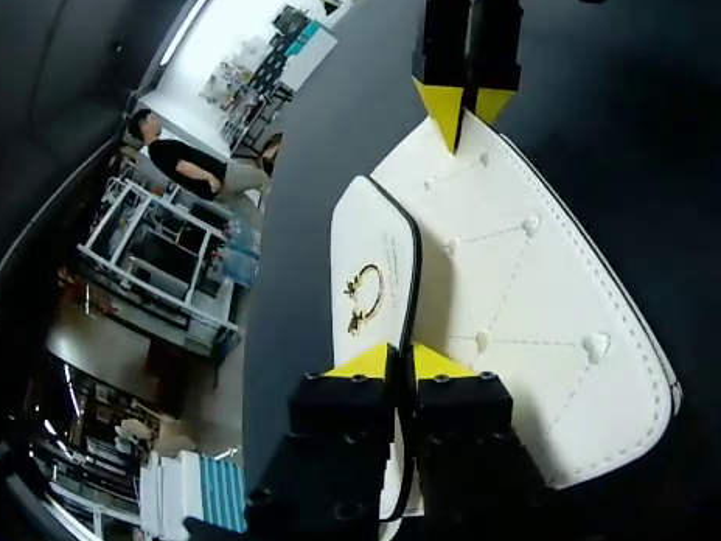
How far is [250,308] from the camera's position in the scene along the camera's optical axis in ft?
1.589

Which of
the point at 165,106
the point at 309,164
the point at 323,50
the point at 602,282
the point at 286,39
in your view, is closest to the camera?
the point at 602,282

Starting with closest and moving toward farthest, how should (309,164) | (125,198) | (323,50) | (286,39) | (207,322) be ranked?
(309,164)
(323,50)
(207,322)
(125,198)
(286,39)

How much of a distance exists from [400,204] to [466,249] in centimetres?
5.3

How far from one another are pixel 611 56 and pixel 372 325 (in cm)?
22.6

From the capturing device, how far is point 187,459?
115.5 centimetres

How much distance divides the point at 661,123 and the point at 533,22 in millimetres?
191

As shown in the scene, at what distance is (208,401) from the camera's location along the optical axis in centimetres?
325.7

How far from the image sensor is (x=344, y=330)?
0.540 feet

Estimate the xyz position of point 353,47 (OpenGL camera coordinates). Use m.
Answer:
(-0.038, 0.645, -0.804)

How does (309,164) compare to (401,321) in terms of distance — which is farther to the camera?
(309,164)

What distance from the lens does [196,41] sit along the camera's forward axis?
4067mm

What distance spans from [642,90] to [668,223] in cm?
8.8

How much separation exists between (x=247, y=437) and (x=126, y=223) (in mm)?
4112

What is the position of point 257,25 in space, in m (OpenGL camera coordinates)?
(-1.826, 3.840, -4.052)

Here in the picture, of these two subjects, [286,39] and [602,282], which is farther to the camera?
[286,39]

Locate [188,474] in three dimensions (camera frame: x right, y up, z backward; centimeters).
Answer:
(-77.5, -91.7, -109.8)

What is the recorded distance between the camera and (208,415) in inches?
123.34

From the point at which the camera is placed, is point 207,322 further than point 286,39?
No

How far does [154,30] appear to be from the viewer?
339.4 cm

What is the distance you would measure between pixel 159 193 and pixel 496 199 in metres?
4.815

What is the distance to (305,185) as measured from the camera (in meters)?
0.509

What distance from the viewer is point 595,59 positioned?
14.5 cm
